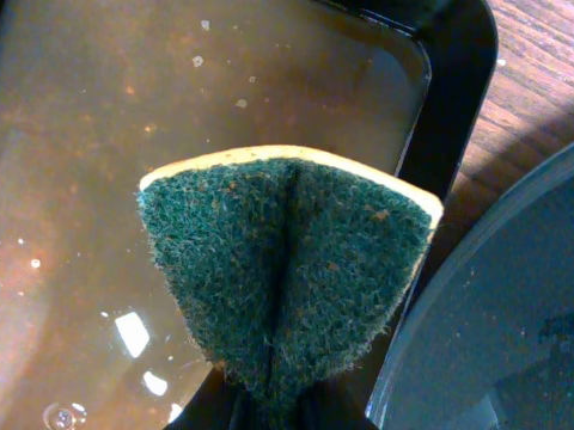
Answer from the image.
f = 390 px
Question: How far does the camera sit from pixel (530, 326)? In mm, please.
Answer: 187 mm

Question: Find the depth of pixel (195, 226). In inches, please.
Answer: 2.7 in

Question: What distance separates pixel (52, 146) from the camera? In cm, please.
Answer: 15.2 cm

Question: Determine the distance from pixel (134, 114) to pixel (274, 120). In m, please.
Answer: 0.057 m

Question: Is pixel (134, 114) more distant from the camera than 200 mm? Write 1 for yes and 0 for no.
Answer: 0

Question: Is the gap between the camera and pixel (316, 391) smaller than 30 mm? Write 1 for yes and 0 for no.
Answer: 0

